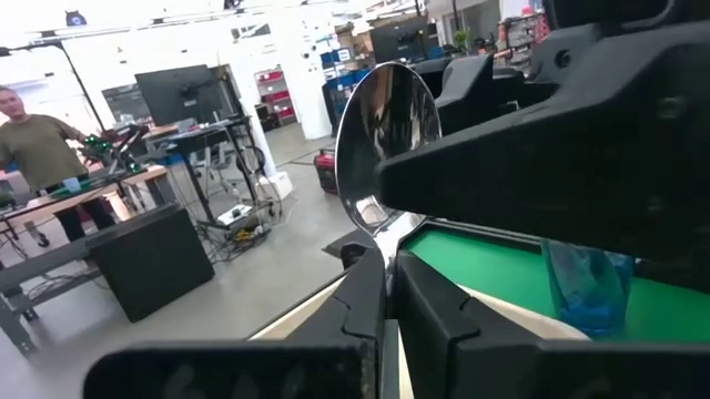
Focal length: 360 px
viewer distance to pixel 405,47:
459 cm.
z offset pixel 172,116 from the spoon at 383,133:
301 cm.
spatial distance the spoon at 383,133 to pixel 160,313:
289 cm.
